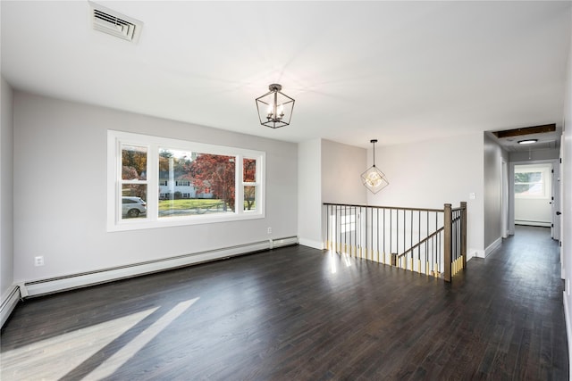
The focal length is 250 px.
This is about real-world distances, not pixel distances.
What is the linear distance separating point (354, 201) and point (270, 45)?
5.04 m

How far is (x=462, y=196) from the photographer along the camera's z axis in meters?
5.23

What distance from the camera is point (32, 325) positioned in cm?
249

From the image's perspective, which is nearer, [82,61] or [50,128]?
[82,61]

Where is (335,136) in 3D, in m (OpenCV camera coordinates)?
(1.06, -1.16, 5.39)

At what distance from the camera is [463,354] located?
205 cm

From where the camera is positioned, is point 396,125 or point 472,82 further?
point 396,125

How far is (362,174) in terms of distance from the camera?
6820 millimetres

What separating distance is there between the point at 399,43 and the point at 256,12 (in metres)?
1.15

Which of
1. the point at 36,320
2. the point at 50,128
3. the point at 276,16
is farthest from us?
the point at 50,128

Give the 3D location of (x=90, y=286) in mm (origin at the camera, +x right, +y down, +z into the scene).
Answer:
(-2631, 1301, 3410)

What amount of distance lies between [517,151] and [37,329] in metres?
10.5

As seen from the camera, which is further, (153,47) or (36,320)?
(36,320)

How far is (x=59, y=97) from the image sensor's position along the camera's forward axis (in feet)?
10.5

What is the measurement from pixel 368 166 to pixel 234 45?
560cm

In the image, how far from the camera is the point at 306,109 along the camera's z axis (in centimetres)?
363

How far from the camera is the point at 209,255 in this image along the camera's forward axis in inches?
180

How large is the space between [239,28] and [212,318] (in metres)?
2.67

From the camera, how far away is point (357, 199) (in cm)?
659

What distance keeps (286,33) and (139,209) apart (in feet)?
11.2

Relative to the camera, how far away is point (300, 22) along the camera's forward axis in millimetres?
1766

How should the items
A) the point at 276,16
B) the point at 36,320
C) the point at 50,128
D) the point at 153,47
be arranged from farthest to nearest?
the point at 50,128 > the point at 36,320 > the point at 153,47 > the point at 276,16

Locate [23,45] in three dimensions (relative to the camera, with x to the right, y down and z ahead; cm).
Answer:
(-214, -118, 207)
